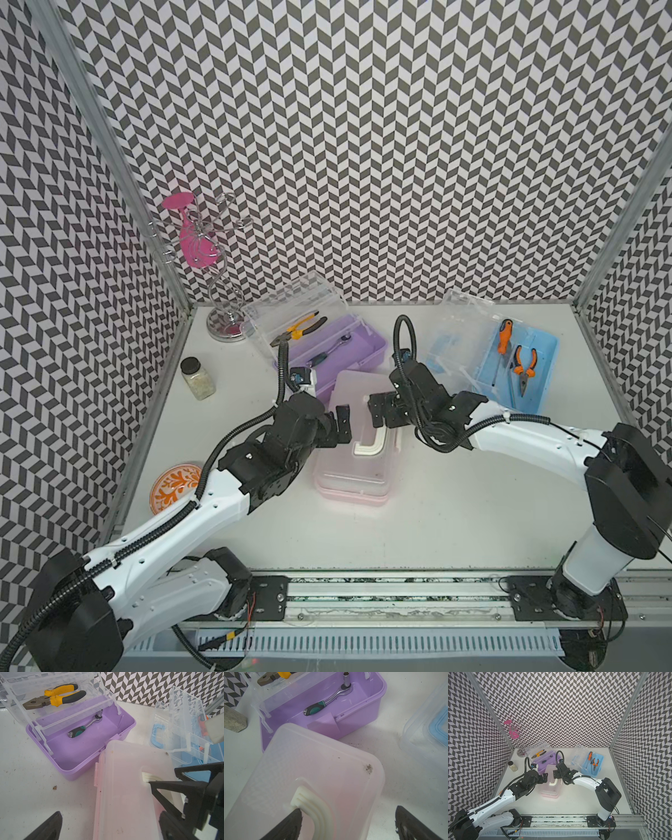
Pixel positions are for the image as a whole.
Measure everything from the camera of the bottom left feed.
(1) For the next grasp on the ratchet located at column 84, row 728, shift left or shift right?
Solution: left
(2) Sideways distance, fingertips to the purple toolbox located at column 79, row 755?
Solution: left 7cm
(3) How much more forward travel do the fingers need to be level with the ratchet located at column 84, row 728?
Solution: 29cm
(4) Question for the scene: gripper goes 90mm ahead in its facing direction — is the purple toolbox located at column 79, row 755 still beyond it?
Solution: yes
